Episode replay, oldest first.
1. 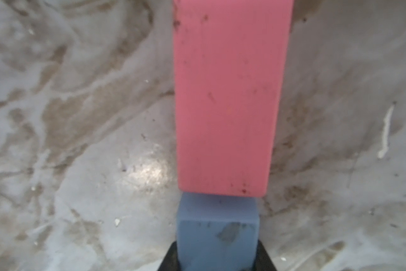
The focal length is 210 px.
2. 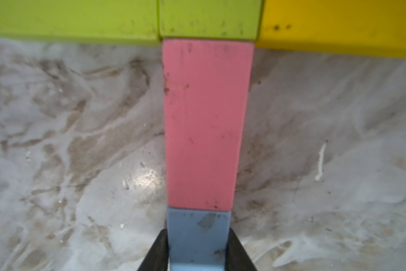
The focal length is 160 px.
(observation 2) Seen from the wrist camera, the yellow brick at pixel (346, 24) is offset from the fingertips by 0.04 metres right.
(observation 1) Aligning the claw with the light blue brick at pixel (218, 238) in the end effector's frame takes 0.00 metres left and 0.02 metres up.
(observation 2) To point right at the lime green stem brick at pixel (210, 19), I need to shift 0.00 metres right and 0.10 metres up.
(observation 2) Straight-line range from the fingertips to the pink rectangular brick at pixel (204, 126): 0.07 metres.
